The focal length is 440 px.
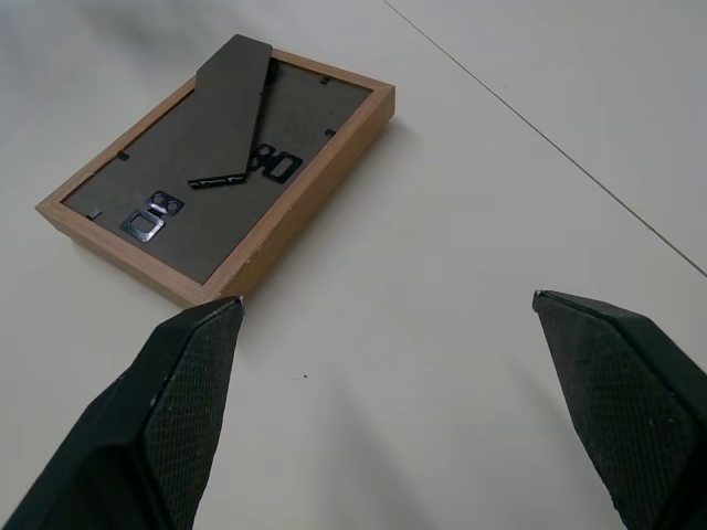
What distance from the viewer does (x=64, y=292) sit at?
22.2 cm

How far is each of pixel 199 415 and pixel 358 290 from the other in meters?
0.14

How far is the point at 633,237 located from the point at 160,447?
0.22 metres

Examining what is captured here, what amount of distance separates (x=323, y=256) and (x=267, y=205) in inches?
1.47

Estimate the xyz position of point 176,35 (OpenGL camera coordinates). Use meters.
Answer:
(-0.135, 0.181, -0.341)

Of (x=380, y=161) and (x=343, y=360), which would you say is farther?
(x=380, y=161)

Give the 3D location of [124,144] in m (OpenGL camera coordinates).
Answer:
(-0.120, 0.065, -0.233)

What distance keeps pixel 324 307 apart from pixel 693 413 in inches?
6.12

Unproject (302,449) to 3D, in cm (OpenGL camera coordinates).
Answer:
(-1.7, -7.0, -16.3)

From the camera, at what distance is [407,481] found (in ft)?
0.51

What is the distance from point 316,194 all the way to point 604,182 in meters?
0.15

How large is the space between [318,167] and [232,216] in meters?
0.05

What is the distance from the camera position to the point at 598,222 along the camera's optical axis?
21.4 centimetres

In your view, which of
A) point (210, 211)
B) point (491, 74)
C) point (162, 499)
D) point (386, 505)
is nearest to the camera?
point (162, 499)

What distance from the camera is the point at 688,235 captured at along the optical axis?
0.677 ft

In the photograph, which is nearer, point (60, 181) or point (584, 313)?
point (584, 313)

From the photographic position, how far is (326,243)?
0.730ft

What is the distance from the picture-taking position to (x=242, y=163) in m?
0.22

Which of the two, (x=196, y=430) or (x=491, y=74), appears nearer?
(x=196, y=430)

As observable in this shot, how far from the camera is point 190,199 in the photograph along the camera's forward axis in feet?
0.69

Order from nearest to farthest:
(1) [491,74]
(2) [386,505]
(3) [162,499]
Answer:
(3) [162,499], (2) [386,505], (1) [491,74]

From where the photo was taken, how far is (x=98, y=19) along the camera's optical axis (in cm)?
36.6

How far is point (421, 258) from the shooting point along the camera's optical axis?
0.21m
